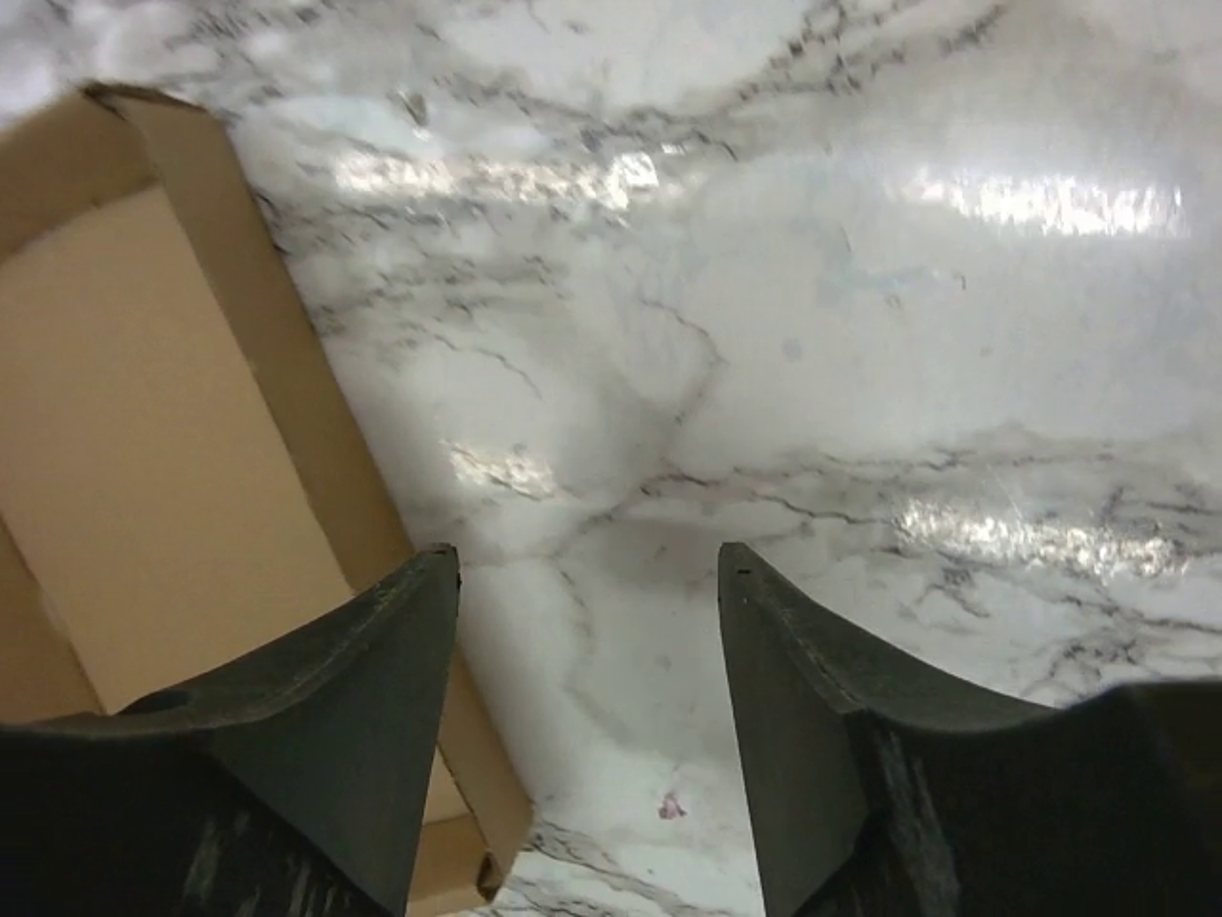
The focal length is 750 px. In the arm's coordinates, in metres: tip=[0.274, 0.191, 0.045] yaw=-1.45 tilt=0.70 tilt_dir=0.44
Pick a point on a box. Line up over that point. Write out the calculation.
Box: at (197, 505)
Where the gripper would land: (624, 516)
Error right in the picture ≈ -0.124 m
Error up in the picture ≈ -0.004 m
Picture right, in the arm's axes = (cos(yaw), sin(yaw)) = (cos(-1.45), sin(-1.45)) = (0.121, -0.993)
Picture up, in the arm's axes = (-sin(yaw), cos(yaw)) = (0.993, 0.121)
Move = error right × picture right + error up × picture up = -0.124 × (0.121, -0.993) + (-0.004) × (0.993, 0.121) = (-0.019, 0.123) m
Goal = tip + move = (0.274, 0.191) + (-0.019, 0.123) = (0.255, 0.314) m
Distance to move = √((-0.019)² + 0.123²) = 0.124 m
Lined up before moving (within 0.02 m)? 0.124 ≥ 0.02, so no
